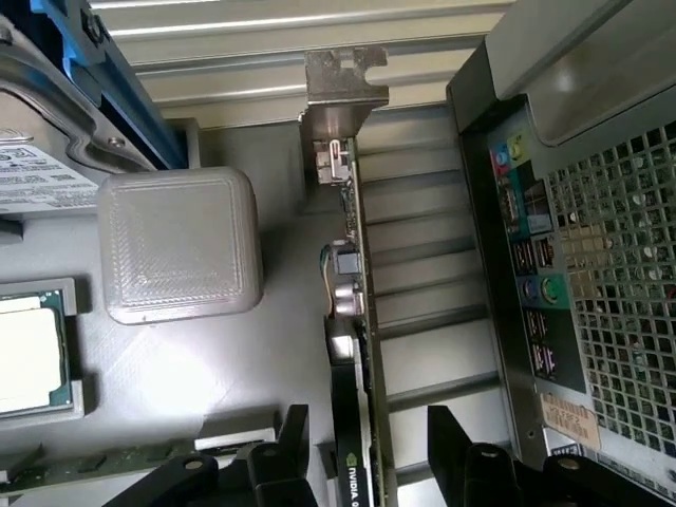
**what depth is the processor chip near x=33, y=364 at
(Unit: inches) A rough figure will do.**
7 inches

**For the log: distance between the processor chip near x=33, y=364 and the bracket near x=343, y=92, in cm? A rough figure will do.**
19 centimetres

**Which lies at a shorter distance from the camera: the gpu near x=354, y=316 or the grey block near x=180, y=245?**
the grey block

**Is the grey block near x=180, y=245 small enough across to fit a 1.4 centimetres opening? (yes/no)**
no

